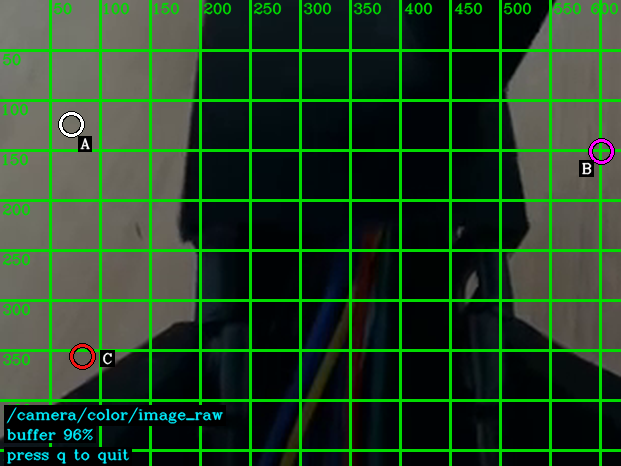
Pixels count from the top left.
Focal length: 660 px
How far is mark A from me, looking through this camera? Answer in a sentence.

It's 15.9cm away.

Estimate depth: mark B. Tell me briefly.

15.9cm or so.

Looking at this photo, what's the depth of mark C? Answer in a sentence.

Mark C sits about 13.2cm away.

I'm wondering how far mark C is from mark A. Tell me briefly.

Looks like 6.0cm.

